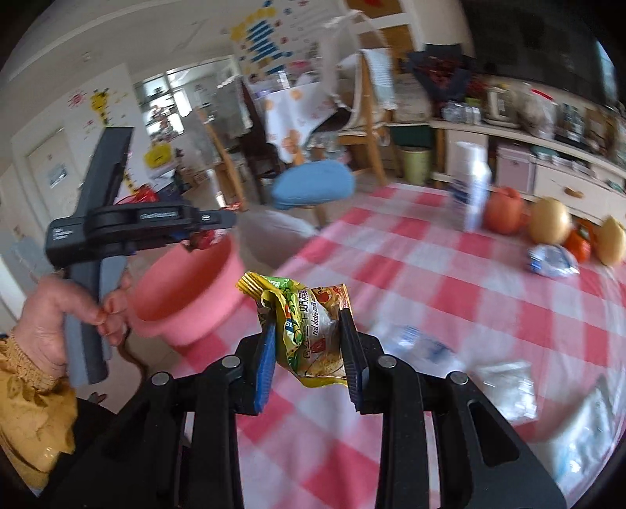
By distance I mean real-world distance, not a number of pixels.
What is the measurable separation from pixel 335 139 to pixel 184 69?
3997 millimetres

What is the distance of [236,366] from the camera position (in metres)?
0.075

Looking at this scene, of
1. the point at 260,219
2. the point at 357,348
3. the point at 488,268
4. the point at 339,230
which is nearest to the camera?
the point at 357,348

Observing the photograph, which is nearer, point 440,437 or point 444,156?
point 440,437

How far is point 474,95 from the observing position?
911 mm

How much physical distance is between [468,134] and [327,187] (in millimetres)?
949

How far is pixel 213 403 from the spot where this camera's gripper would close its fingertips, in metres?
0.080

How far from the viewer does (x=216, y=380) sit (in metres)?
0.066

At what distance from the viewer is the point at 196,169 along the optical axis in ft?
10.312

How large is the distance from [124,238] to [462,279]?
1.147 feet

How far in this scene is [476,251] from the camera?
283 mm

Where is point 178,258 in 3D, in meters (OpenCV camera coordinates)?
(-0.254, 0.005, 0.418)

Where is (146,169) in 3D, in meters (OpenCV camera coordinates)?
(-2.150, -1.132, 2.488)

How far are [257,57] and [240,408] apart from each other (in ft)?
9.202

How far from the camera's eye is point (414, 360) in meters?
0.179

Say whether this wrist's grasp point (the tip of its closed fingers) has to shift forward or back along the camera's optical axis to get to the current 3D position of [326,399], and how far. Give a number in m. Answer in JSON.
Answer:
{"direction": "forward", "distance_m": 0.064}

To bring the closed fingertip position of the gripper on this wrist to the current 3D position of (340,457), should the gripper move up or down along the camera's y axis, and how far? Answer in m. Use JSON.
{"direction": "down", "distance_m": 0.131}

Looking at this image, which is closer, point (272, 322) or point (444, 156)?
point (272, 322)

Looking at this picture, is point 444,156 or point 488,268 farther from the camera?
point 444,156

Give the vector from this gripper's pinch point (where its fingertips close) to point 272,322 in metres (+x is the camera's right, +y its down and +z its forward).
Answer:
(-0.018, -0.005, -0.019)

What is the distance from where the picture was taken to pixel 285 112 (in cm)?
116.1

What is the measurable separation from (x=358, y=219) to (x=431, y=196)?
16.9 centimetres

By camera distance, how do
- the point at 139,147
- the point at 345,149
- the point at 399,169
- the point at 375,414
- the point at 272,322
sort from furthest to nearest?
the point at 139,147 > the point at 345,149 > the point at 399,169 > the point at 375,414 > the point at 272,322

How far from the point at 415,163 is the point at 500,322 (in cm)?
141.4

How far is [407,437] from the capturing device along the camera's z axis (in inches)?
1.69

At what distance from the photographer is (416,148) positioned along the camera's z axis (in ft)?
4.306

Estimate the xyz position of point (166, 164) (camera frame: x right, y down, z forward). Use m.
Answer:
(-1.873, -1.191, 2.581)
